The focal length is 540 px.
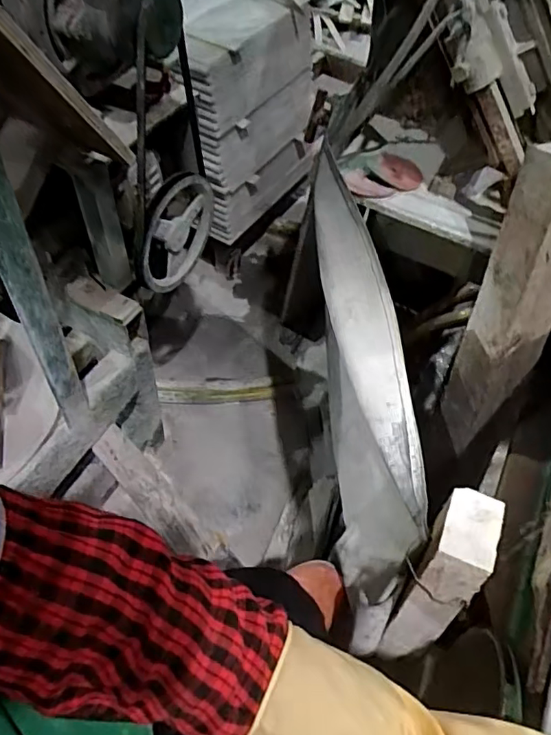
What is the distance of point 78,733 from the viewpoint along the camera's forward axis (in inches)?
14.07

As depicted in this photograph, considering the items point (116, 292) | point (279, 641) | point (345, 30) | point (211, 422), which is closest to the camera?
point (279, 641)

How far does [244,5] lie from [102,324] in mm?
719

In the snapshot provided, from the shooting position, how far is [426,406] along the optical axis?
119.2 centimetres

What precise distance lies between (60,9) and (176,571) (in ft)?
1.937

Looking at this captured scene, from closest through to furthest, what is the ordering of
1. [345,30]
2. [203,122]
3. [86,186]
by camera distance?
1. [86,186]
2. [203,122]
3. [345,30]

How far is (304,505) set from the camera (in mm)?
1224

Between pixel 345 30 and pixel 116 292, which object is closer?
pixel 116 292

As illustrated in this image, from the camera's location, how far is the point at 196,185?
0.876 m

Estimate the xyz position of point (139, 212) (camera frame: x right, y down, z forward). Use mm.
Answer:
(-215, -245, 860)

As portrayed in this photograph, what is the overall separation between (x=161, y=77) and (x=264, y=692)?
2.544ft

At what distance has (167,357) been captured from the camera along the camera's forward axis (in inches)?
53.82

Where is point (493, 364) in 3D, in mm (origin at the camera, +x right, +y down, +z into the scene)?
(304, -4, 760)

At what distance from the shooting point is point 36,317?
2.212 ft

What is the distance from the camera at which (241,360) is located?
4.617 ft

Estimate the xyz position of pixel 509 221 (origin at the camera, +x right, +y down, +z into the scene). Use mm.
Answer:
(303, -189, 704)

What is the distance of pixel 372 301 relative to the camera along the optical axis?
2.441 feet

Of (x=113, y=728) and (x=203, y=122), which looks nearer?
(x=113, y=728)

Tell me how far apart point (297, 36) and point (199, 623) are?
1.265 meters

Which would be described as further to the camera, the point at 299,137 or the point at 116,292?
the point at 299,137

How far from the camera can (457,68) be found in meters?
0.637

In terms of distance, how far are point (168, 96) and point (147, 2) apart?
7.35 inches

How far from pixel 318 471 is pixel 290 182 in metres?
0.760
